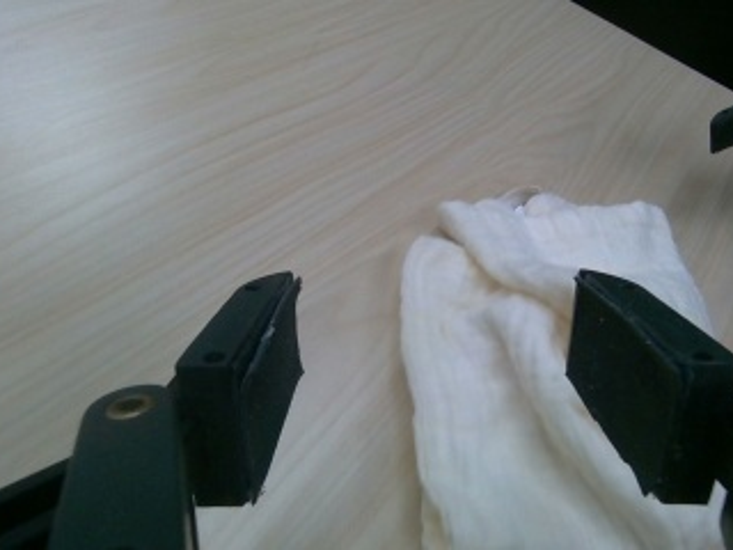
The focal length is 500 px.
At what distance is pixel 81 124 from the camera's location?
25.3cm

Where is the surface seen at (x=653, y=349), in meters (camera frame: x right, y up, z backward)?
(0.042, -0.011, -0.071)

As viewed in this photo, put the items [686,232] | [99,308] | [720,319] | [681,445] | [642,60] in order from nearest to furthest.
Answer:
[681,445], [99,308], [720,319], [686,232], [642,60]

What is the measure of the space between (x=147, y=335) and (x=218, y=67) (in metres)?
0.185

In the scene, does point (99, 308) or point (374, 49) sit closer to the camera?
point (99, 308)

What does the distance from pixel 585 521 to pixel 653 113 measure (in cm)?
33.1

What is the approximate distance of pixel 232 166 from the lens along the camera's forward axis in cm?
25.5

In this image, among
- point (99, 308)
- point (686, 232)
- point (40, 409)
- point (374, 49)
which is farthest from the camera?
point (374, 49)

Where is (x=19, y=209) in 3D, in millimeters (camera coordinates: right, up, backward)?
(-147, 28, -216)

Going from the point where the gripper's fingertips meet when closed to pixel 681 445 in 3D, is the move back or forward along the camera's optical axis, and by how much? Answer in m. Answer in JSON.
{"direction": "back", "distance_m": 0.046}

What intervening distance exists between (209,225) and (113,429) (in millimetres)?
176

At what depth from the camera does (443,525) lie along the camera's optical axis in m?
0.172

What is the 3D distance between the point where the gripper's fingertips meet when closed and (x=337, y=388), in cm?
9.3

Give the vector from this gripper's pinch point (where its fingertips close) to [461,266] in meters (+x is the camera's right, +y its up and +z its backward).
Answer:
(0.030, 0.011, -0.120)

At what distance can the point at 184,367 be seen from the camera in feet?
0.231

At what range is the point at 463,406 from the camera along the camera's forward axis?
7.64 inches

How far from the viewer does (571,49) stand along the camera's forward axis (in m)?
0.420

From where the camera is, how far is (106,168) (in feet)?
0.782

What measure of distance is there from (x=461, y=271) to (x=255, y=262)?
3.71 inches

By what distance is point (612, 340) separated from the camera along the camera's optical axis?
8.3 cm

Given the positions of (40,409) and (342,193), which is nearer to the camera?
(40,409)

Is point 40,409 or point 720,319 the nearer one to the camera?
point 40,409

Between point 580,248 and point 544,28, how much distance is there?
0.288 metres

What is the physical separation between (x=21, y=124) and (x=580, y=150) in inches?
12.68

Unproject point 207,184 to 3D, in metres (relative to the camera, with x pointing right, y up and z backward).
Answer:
(-0.077, 0.044, -0.245)

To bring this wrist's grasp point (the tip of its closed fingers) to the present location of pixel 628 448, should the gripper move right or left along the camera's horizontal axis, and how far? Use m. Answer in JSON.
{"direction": "right", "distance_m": 0.027}

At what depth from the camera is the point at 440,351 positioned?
206 millimetres
